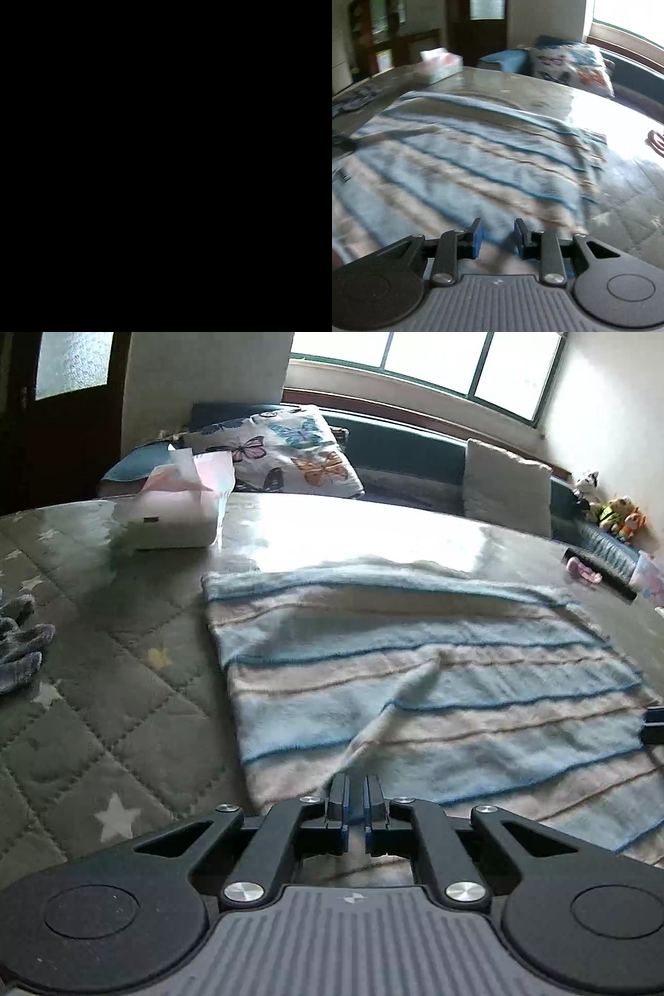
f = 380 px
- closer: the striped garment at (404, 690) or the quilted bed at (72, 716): the quilted bed
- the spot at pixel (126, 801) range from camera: 150 mm
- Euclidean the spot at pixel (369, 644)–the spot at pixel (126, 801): 185 mm
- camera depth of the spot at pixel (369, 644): 266 mm
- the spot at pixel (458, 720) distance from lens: 225 mm
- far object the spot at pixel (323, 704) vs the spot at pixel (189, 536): the spot at pixel (189, 536)
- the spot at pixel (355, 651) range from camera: 257 mm
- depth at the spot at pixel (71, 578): 274 mm
